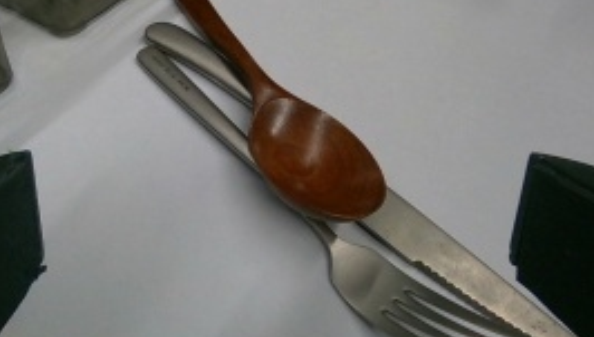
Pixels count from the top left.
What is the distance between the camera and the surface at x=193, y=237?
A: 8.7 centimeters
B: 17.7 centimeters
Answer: B: 17.7 centimeters
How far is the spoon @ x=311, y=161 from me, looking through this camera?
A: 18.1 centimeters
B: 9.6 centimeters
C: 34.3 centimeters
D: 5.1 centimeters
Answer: A: 18.1 centimeters
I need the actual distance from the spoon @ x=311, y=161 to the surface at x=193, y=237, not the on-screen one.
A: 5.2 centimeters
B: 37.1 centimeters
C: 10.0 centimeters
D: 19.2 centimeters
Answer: A: 5.2 centimeters
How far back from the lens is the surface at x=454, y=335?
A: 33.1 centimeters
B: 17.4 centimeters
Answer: B: 17.4 centimeters
